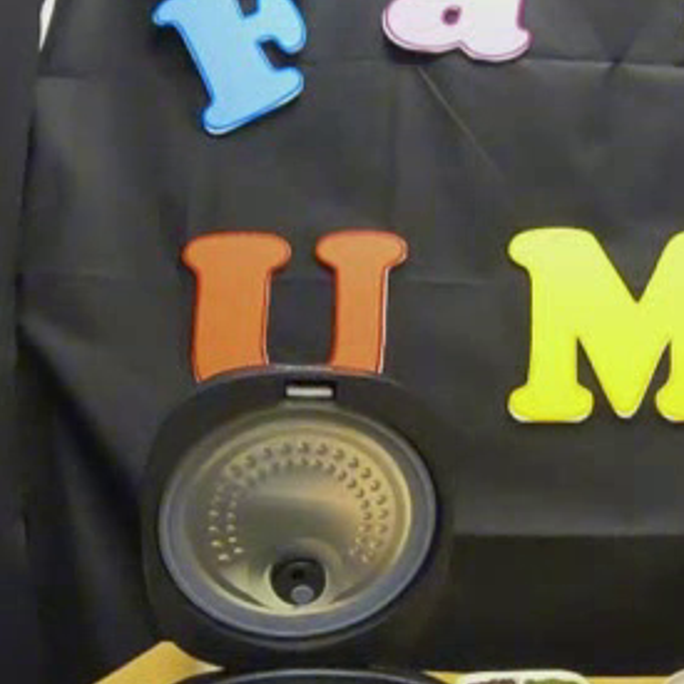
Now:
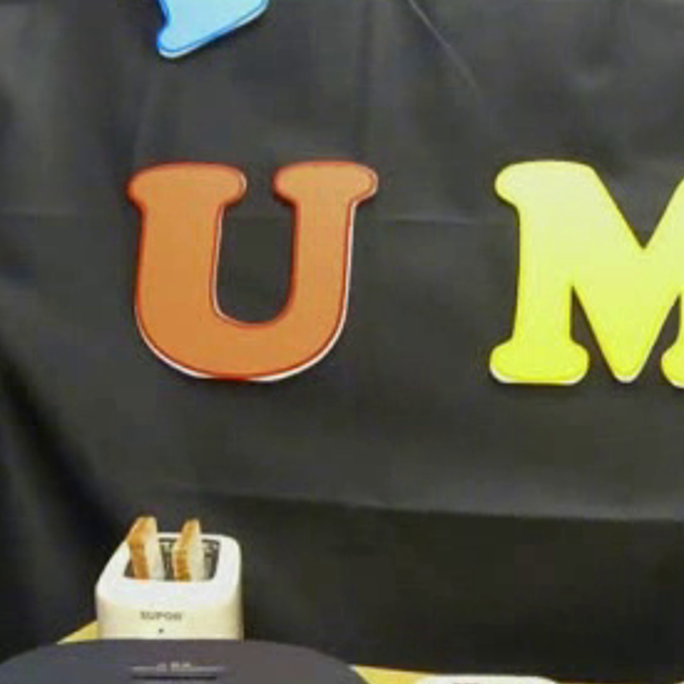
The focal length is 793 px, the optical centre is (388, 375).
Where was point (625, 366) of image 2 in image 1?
[625, 404]
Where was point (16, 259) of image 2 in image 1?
[80, 318]
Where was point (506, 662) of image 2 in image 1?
[533, 660]
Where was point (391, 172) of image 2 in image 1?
[418, 240]
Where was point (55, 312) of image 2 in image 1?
[119, 366]
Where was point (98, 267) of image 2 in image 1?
[157, 325]
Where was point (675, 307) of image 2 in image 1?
[666, 352]
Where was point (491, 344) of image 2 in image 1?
[508, 389]
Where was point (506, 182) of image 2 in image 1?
[517, 248]
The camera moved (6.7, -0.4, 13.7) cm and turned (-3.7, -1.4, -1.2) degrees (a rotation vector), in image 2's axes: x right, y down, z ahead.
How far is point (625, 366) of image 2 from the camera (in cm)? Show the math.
Match in image 1: (625, 404)
Lens distortion: too large to triangulate
Depth by eye ≈ 85.0 cm
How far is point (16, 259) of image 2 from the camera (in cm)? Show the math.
Match in image 1: (80, 318)
Lens distortion: too large to triangulate
Depth by eye ≈ 92.6 cm
